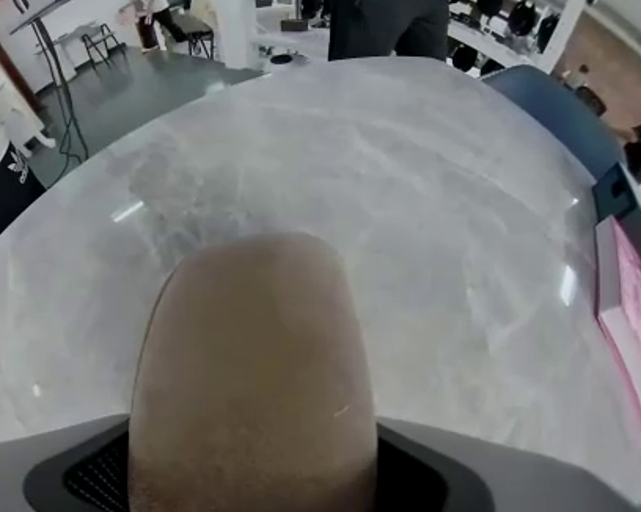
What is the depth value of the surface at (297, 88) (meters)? roughly 0.237 m
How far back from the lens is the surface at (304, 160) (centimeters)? roughly 17.4 cm
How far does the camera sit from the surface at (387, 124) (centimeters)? roughly 22.0 cm
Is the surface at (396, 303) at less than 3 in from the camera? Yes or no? no
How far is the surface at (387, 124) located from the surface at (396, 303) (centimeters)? roughly 17.2 cm
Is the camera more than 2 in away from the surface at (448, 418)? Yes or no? yes
